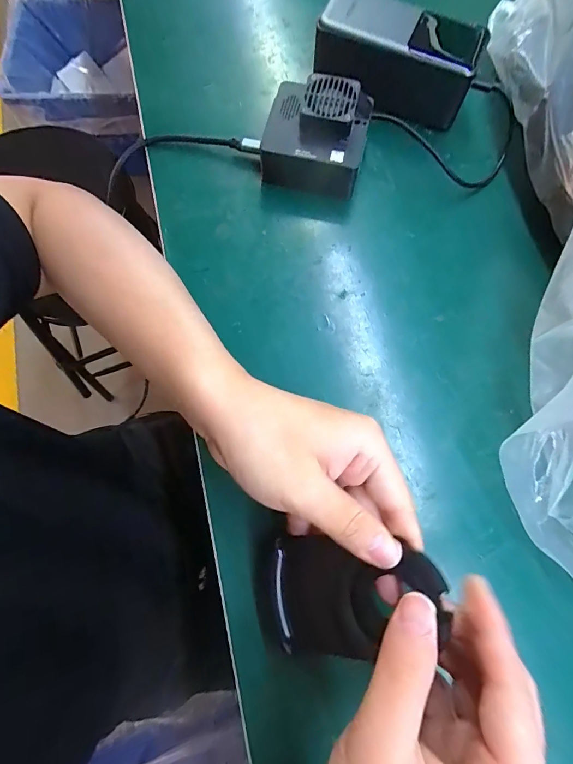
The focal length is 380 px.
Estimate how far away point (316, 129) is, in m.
0.280
